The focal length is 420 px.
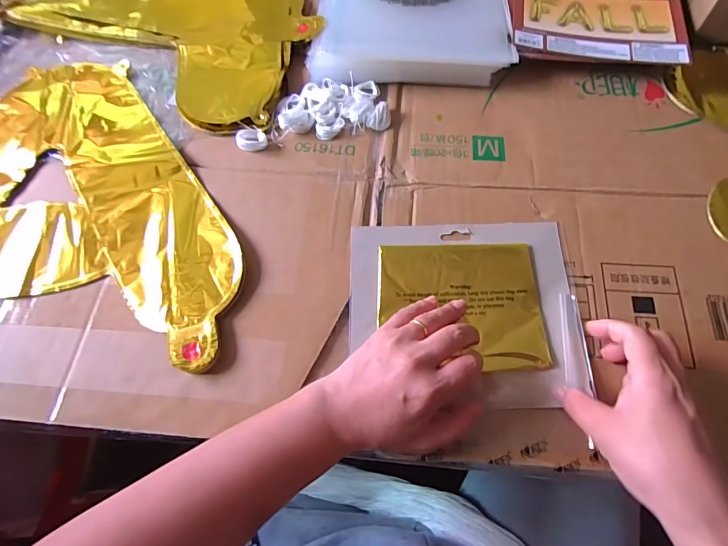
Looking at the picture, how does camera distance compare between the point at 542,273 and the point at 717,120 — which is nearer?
the point at 542,273

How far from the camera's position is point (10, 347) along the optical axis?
404 millimetres

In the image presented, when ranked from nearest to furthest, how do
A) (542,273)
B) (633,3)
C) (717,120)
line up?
(542,273) < (717,120) < (633,3)

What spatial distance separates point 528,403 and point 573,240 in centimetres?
15.6

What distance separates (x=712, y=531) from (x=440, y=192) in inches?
12.31

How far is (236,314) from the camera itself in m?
0.383

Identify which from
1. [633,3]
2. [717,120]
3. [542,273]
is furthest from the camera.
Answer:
[633,3]

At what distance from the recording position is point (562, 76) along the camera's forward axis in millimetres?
465

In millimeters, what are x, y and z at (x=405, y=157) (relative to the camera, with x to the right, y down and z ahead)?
(45, -122, 435)

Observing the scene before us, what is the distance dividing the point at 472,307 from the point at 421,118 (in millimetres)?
222

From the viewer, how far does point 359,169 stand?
43.5 centimetres

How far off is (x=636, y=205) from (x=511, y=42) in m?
0.226

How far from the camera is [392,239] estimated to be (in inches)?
15.70

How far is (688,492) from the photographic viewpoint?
239 mm

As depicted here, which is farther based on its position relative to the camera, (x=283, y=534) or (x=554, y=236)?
(x=283, y=534)

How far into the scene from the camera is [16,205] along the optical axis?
461 millimetres

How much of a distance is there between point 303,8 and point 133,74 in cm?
22.5

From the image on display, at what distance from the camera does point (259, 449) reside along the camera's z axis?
11.42 inches

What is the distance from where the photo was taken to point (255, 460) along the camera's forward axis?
0.287 metres

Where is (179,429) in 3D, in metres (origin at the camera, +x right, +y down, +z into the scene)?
(-0.145, 0.124, 0.358)

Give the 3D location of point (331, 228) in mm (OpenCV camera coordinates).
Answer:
(-29, -44, 408)

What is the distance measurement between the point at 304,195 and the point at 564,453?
0.322 m

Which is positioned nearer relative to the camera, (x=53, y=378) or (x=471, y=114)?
(x=53, y=378)
